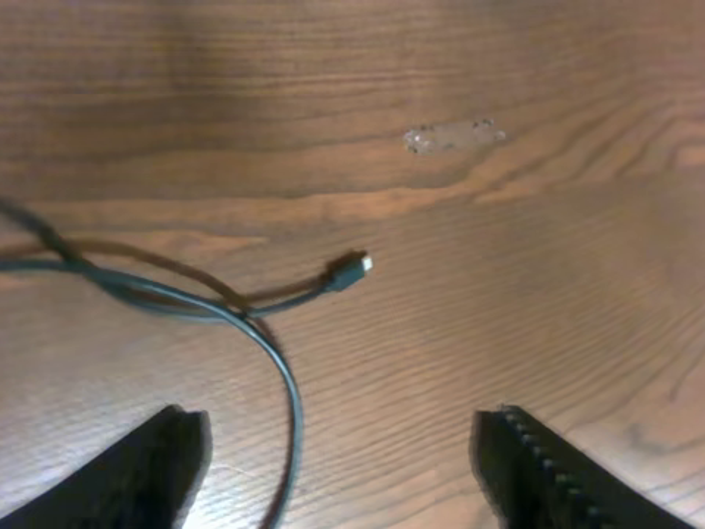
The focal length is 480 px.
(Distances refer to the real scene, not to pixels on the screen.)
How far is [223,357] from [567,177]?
0.271m

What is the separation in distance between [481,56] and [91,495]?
337 millimetres

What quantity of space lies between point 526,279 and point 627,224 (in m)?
0.118

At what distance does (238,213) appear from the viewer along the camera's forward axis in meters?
0.243

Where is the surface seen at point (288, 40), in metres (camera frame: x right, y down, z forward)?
(-0.036, -0.125, 0.264)

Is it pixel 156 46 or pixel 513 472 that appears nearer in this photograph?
pixel 513 472

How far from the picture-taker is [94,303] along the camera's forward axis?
0.210m

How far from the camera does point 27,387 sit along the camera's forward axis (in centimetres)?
19.7

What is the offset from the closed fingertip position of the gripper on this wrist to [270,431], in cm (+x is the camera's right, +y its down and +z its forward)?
(-3.8, 5.0, 14.4)

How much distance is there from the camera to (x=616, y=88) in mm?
385

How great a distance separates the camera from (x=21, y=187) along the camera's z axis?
203mm

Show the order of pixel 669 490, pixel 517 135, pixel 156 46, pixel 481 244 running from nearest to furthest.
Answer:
pixel 156 46 → pixel 481 244 → pixel 517 135 → pixel 669 490

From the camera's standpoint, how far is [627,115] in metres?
0.386

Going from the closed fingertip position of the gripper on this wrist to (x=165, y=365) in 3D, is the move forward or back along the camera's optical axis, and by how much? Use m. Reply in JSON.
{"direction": "forward", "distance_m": 0.125}

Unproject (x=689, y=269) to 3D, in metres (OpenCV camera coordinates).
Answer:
(0.283, 0.004, 0.401)

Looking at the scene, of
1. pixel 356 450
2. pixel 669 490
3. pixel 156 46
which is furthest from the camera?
pixel 669 490

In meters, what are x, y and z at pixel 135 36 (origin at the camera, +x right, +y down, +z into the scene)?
(-0.106, -0.111, 0.229)

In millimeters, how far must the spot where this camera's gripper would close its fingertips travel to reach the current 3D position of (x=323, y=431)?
165

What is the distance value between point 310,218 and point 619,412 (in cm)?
26.9

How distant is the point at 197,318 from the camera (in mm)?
229

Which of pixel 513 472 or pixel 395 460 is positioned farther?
pixel 395 460

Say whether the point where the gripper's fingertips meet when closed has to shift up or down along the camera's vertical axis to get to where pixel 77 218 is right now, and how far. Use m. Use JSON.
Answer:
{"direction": "up", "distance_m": 0.055}

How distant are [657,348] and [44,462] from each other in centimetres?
40.8

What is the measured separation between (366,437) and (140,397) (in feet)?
0.391

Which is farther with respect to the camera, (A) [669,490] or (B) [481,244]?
(A) [669,490]

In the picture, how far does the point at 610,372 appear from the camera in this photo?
1.143ft

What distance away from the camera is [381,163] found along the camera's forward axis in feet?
0.925
